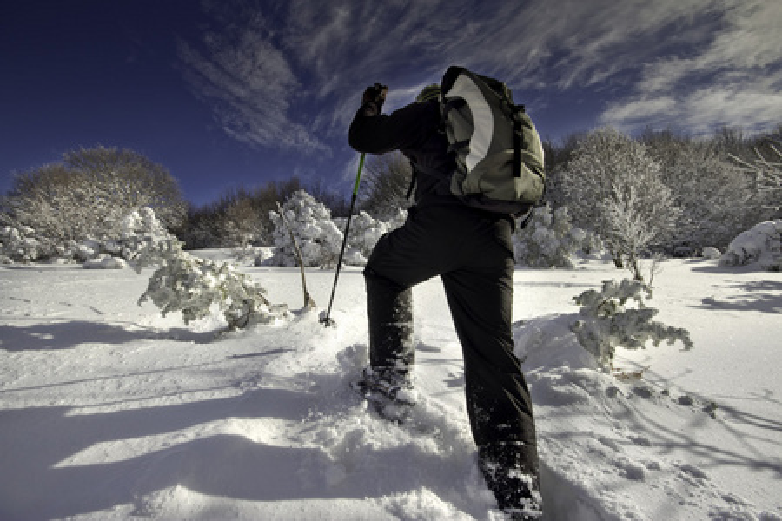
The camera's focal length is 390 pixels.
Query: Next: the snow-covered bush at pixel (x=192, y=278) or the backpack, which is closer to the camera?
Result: the backpack
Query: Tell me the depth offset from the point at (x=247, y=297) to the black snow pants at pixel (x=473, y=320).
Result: -1.029 m
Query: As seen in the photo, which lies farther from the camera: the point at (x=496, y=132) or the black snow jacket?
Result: the black snow jacket
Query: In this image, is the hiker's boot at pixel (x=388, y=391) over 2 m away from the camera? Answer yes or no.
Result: no
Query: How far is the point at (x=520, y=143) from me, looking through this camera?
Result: 1.034 m
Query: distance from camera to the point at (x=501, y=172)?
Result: 1.023 m
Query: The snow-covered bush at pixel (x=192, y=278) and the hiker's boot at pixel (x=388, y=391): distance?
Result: 1.323 m
